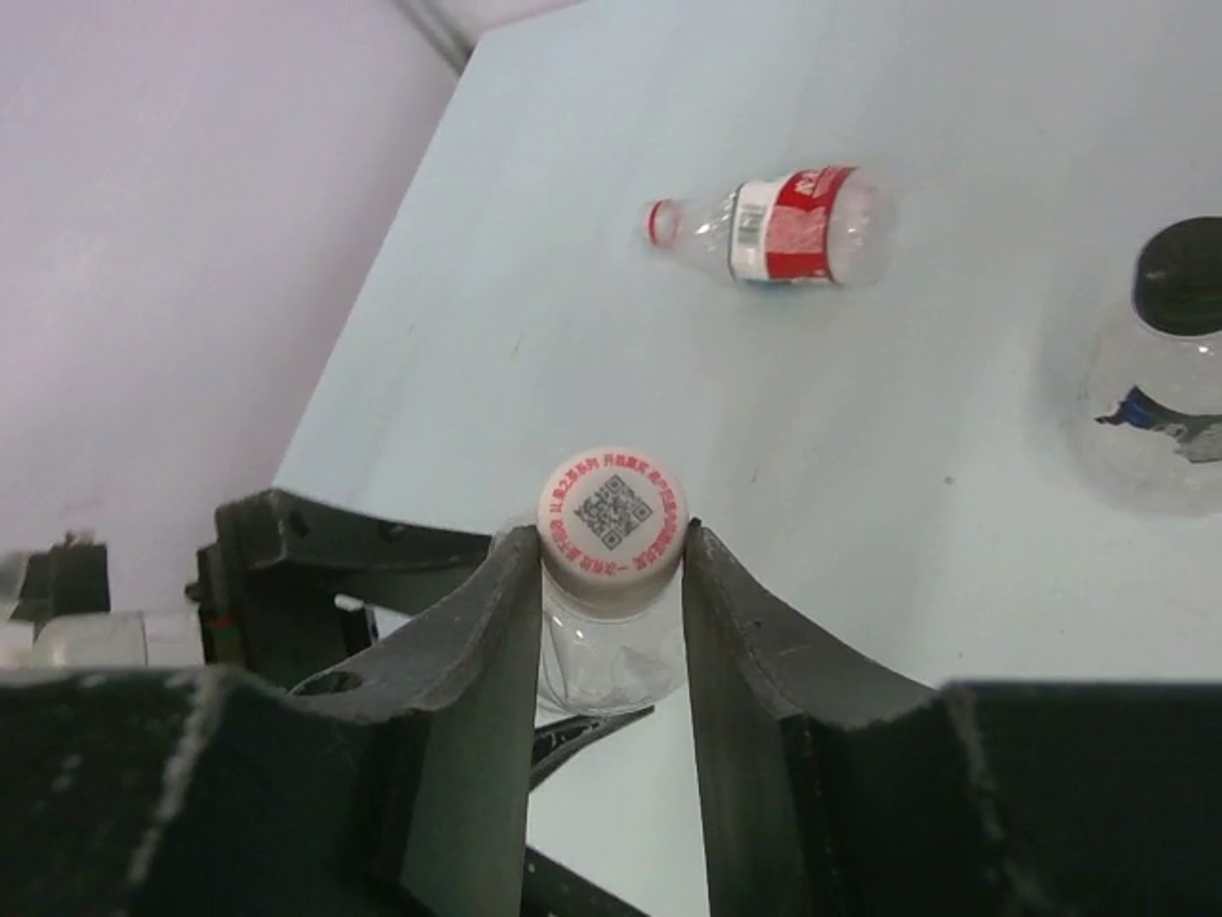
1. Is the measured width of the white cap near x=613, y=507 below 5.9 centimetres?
Yes.
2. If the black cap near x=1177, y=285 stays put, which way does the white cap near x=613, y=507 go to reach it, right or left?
Right.
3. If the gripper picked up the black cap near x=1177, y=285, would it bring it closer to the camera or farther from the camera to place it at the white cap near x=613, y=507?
Closer.
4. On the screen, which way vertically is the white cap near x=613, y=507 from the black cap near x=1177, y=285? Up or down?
Down.
